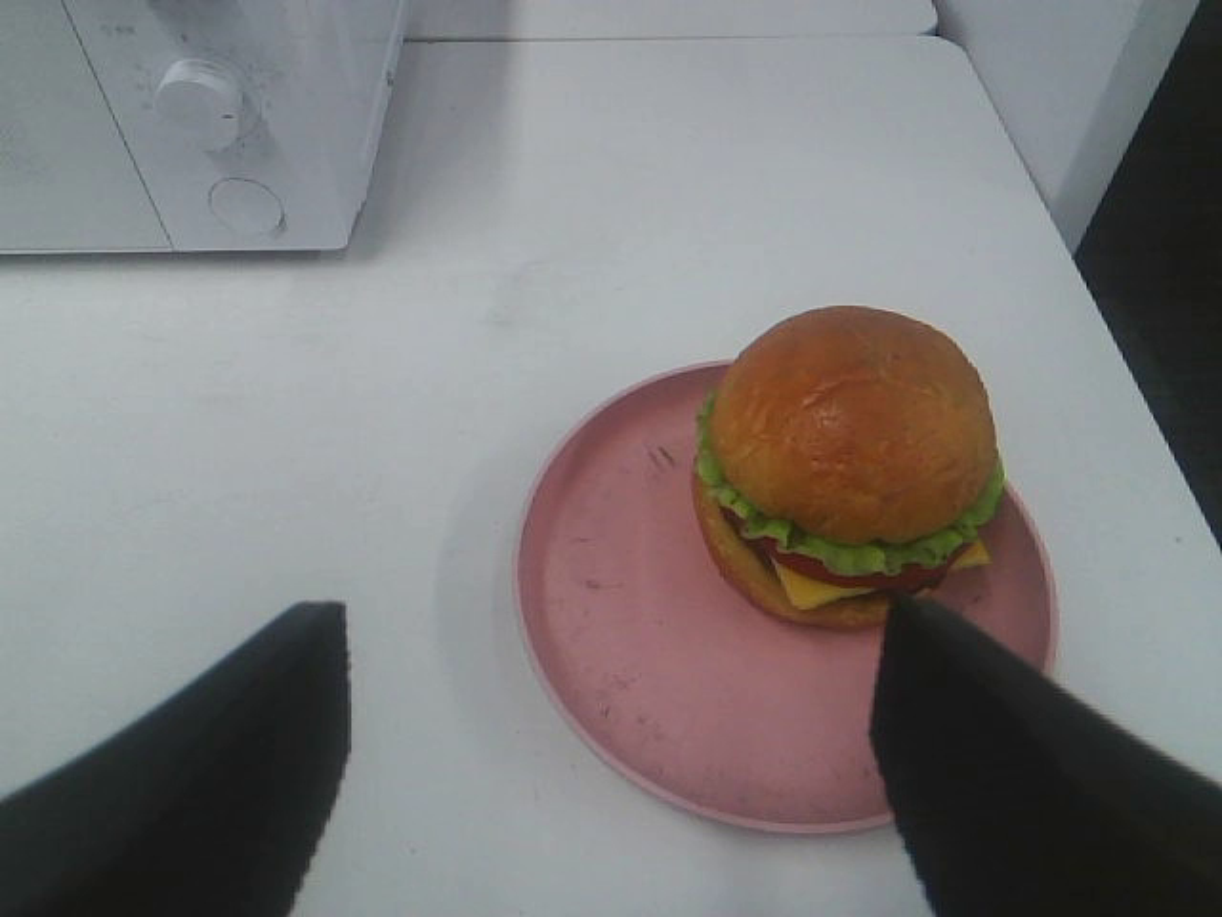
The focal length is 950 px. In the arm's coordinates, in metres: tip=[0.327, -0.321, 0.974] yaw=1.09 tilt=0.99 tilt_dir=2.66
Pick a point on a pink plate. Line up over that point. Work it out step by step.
Pink plate: pixel (631, 631)
Where the gripper would land: below the picture
Offset right in the picture ≈ 0.015 m
Offset up in the picture ≈ 0.112 m
Picture right, in the arm's axes = (cos(yaw), sin(yaw)) = (cos(1.09), sin(1.09)) = (0.462, 0.887)
Picture up, in the arm's axes = (-sin(yaw), cos(yaw)) = (-0.887, 0.462)
Move = offset right * picture right + offset up * picture up = 0.015 * (0.462, 0.887) + 0.112 * (-0.887, 0.462) = (-0.092, 0.065) m
Goal = tip + move = (0.327, -0.321) + (-0.092, 0.065) = (0.235, -0.256) m
Distance to move = sqrt((-0.092)^2 + 0.065^2) = 0.113 m
Lined up before the move (within 0.02 m)? 0.113 >= 0.02, so no
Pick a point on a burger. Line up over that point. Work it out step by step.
Burger: pixel (850, 461)
Where the gripper would land: below the picture
Offset right in the picture ≈ 0.086 m
Offset up in the picture ≈ 0.133 m
Picture right, in the arm's axes = (cos(yaw), sin(yaw)) = (cos(1.09), sin(1.09)) = (0.462, 0.887)
Picture up, in the arm's axes = (-sin(yaw), cos(yaw)) = (-0.887, 0.462)
Move = offset right * picture right + offset up * picture up = 0.086 * (0.462, 0.887) + 0.133 * (-0.887, 0.462) = (-0.078, 0.138) m
Goal = tip + move = (0.327, -0.321) + (-0.078, 0.138) = (0.249, -0.183) m
Distance to move = sqrt((-0.078)^2 + 0.138^2) = 0.159 m
Lined up before the move (within 0.02 m)? 0.159 >= 0.02, so no
